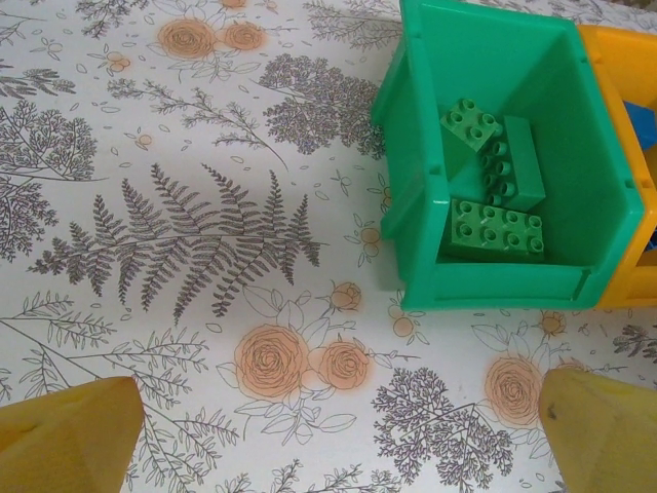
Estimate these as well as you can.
**Question:** Passing an item from the spot of the green brick near (511, 172) to the spot of the blue lego near (642, 117), which image direction does it move: right or left?
**Answer:** right

**Question:** Would pushing the green brick near (511, 172) away from the blue lego near (642, 117) send it rightward in this image?
**Answer:** no

**Question:** Suppose the image were accidentally flipped top-to-bottom. On which side of centre would the orange bin near (623, 55) then be, right or left?
**Answer:** right

**Question:** To move the orange bin near (623, 55) away from the middle of the image, do I slide it left or right?
**Answer:** right

